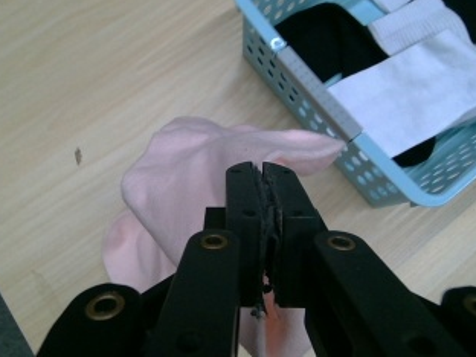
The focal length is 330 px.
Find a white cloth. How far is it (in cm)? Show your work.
Position in the image: (437, 86)
Edge pixels: (413, 46), (448, 127)
Apparent size = sqrt((448 - 413)^2 + (127 - 46)^2) = 88 px
True size: about 7.8 cm
Distance from the camera = focal length * true size / apparent size = 330 * 7.8 / 88 = 29.2 cm
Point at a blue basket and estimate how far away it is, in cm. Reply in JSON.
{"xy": [414, 185], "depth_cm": 20.7}
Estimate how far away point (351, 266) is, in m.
0.065
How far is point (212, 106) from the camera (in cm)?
30.9
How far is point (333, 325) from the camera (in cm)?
6.9
